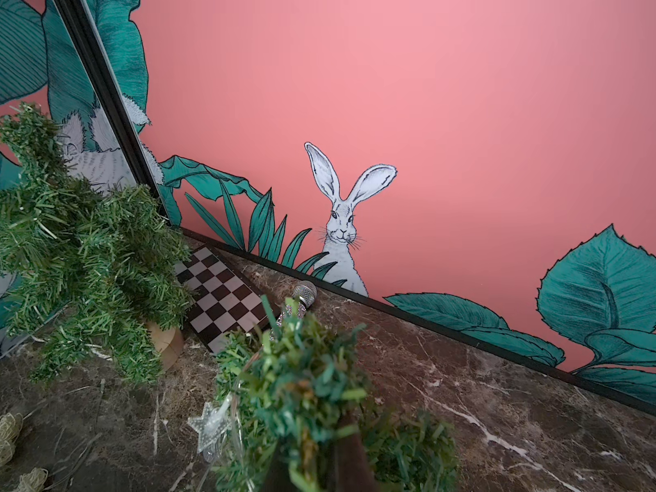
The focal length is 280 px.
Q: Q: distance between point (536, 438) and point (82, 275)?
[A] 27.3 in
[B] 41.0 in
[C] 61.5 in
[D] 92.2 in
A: [A] 27.3 in
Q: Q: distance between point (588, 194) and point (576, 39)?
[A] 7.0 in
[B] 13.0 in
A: [A] 7.0 in
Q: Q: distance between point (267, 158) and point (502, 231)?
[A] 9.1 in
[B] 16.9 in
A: [B] 16.9 in
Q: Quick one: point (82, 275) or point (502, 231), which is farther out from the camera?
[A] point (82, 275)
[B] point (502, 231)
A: [B] point (502, 231)
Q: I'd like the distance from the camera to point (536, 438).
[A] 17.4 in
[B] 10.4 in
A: [A] 17.4 in
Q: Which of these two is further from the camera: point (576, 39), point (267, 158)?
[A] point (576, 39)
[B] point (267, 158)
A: [B] point (267, 158)
